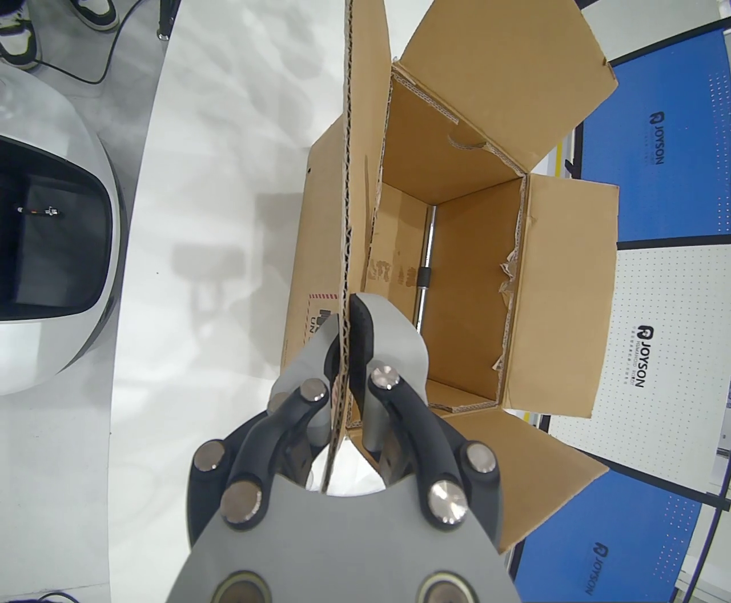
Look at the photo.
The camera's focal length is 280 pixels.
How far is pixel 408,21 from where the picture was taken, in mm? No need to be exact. 422
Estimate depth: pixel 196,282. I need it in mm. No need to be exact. 300
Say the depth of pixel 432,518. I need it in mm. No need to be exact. 55
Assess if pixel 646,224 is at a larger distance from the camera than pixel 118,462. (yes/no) yes
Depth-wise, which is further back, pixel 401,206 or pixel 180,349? pixel 401,206
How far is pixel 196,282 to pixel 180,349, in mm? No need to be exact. 73
